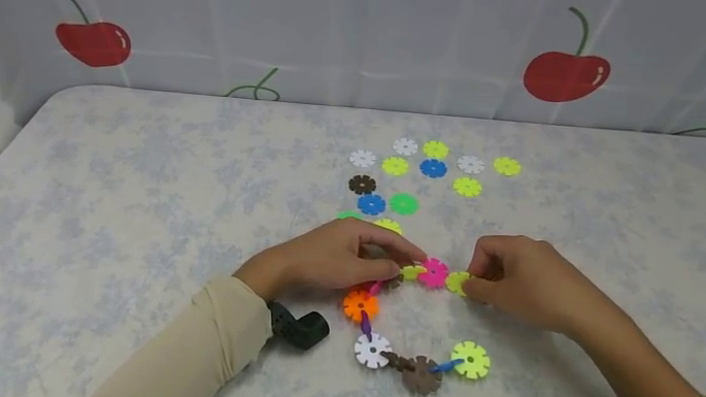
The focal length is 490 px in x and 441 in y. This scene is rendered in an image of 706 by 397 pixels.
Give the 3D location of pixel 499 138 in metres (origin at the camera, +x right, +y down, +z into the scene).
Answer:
(0.189, -0.089, 0.656)

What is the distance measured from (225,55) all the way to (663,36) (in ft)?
1.707

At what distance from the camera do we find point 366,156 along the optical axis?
0.626 metres

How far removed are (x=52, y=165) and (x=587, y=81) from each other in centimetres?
68.1

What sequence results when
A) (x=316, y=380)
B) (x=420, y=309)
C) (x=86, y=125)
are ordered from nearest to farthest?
(x=316, y=380) → (x=420, y=309) → (x=86, y=125)

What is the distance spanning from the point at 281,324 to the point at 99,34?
0.491 m

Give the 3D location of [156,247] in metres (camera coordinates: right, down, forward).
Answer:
(-0.212, 0.058, 0.519)

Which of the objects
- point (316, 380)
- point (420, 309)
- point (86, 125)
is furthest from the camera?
point (86, 125)

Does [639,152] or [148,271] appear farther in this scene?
[639,152]

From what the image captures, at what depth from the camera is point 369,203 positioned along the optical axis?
0.578 metres

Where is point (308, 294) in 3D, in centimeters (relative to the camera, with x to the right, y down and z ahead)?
(-4.5, 10.5, 49.7)

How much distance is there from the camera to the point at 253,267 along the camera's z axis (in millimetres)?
435

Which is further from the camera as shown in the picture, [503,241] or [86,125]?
[86,125]

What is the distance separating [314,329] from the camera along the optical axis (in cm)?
44.8

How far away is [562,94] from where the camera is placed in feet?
2.134

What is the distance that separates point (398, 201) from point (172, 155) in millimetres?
293

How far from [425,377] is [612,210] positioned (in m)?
0.319

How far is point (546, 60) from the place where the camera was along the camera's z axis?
1.986 feet

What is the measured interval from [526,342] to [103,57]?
642 millimetres

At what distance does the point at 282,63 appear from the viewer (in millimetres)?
636

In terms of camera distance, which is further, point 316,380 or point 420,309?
point 420,309

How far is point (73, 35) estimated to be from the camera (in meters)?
0.608

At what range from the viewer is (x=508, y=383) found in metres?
0.455
